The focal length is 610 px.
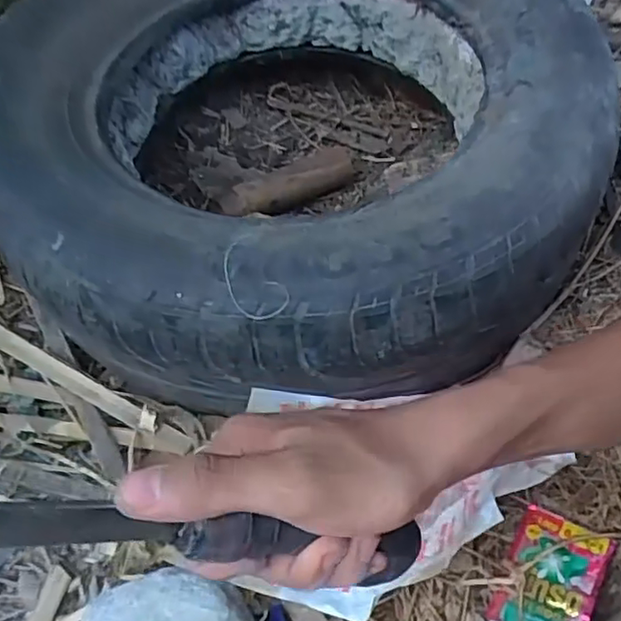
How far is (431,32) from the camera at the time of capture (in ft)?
2.22

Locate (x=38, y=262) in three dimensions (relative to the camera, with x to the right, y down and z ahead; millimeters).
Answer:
(-198, -35, 473)

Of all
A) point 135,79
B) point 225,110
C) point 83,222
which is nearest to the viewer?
point 83,222

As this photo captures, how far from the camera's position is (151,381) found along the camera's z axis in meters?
0.52

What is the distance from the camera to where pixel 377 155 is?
0.82m

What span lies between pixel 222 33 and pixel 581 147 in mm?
487

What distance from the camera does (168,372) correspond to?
492 millimetres

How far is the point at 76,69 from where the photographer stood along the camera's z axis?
2.057ft

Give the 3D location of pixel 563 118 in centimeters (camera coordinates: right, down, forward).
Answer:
(21.4, -16.3, 49.8)

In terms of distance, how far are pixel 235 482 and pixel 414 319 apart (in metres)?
0.24

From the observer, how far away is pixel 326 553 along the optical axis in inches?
9.52

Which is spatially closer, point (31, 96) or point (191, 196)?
point (31, 96)

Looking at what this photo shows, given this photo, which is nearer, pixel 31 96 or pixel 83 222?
pixel 83 222

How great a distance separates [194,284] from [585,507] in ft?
1.19

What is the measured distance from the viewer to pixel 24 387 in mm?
626

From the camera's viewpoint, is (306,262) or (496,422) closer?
(496,422)

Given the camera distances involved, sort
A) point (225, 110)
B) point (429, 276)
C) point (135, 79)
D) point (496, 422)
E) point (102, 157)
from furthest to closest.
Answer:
point (225, 110), point (135, 79), point (102, 157), point (429, 276), point (496, 422)

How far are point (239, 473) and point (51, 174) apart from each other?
384 mm

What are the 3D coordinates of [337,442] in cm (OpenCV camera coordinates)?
(1.1, 5.1, 23.2)

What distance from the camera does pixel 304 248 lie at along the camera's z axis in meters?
0.44

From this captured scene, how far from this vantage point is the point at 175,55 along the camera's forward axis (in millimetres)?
736

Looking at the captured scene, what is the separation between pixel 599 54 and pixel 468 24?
16.1 centimetres

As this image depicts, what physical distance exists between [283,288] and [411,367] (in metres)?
0.13
